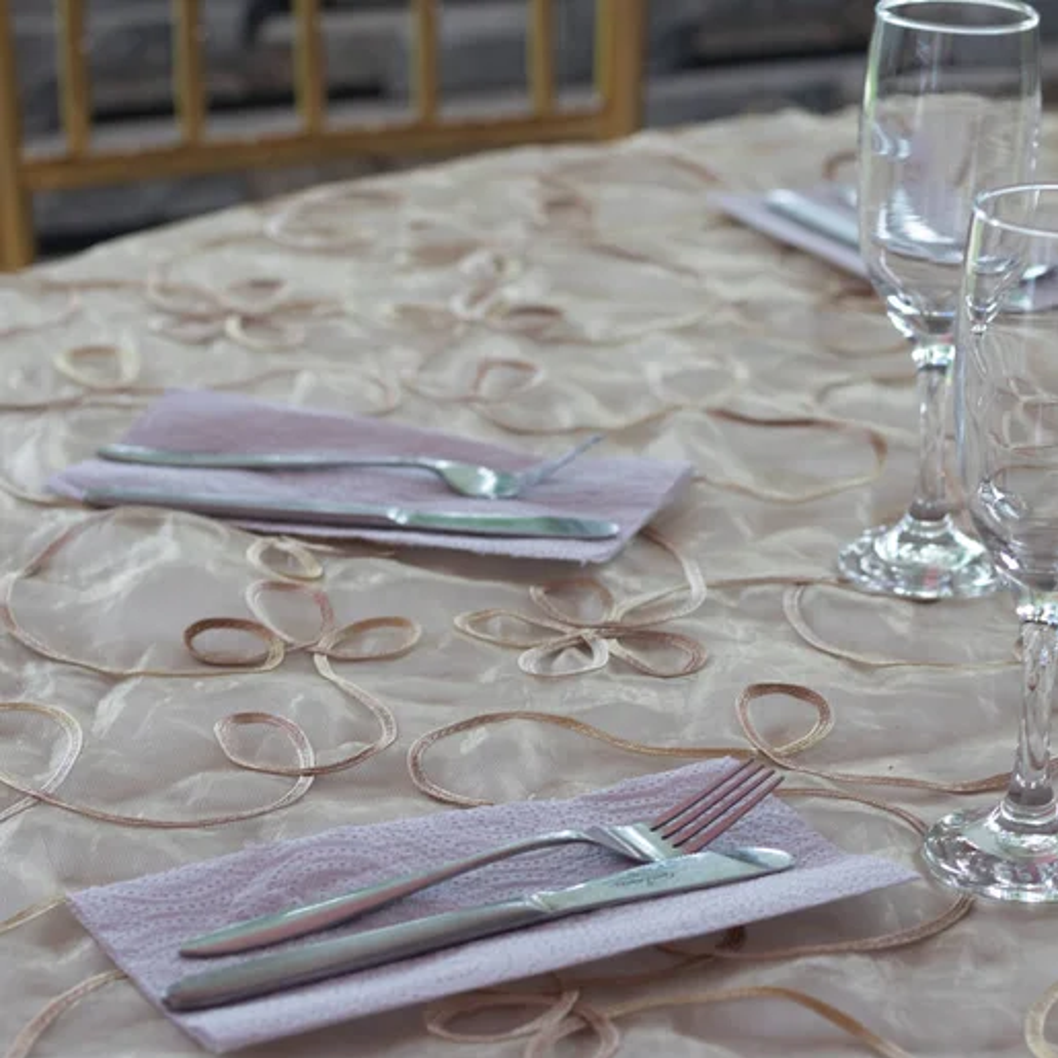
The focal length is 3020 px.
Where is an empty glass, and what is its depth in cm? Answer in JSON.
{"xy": [1054, 481], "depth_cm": 88.0}
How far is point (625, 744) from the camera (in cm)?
98.5
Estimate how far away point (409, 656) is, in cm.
104.5
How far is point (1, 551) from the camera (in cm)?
112.2
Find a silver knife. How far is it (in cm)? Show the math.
Pixel: (465, 929)
Edges: (163, 997), (785, 855)
Apparent size = √((785 - 163)² + (997 - 855)²) = 638 px
Physical size ≈ 17.8 cm
Distance = focal length · physical size / apparent size = 3020 · 17.8 / 638 = 84.3 cm
